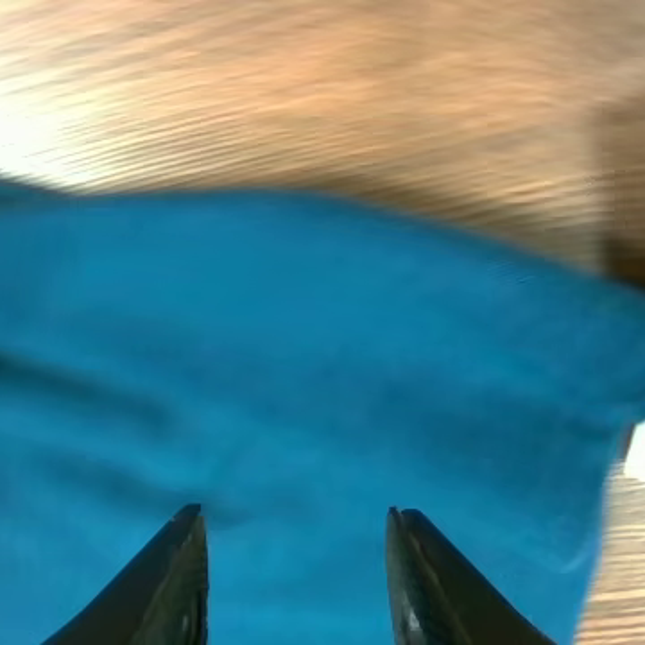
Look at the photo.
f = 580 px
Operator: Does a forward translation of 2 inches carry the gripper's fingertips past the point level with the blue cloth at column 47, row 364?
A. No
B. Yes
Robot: A.
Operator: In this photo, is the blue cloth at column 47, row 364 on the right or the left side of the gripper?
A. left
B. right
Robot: A.
